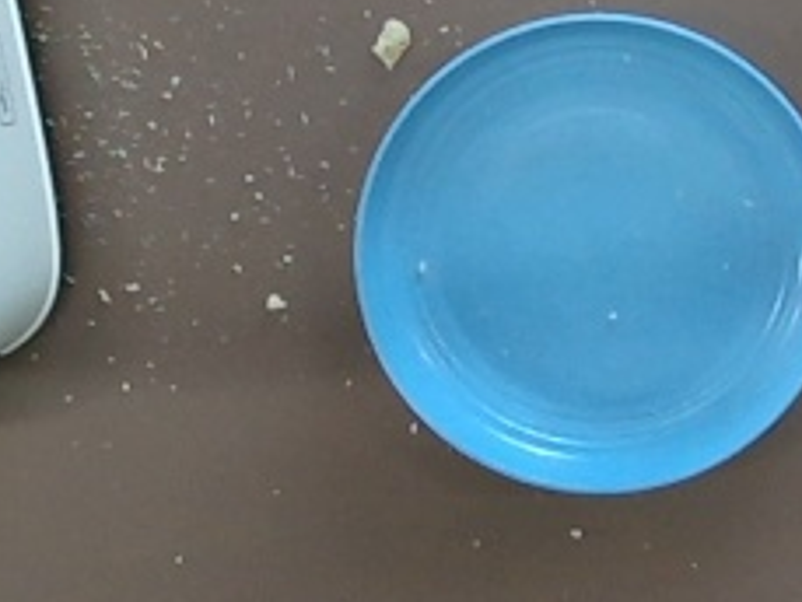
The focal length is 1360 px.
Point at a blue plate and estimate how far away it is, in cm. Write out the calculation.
Position in the image: (604, 204)
Edges: (600, 15), (600, 491)
Size in the image = 491 − 15 = 476 px
True size ≈ 19.8 cm
Depth = focal length × true size / size in the image = 1360 × 19.8 / 476 = 56.6 cm
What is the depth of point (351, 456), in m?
0.59
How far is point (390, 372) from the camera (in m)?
0.56
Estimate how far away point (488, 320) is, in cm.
57.5
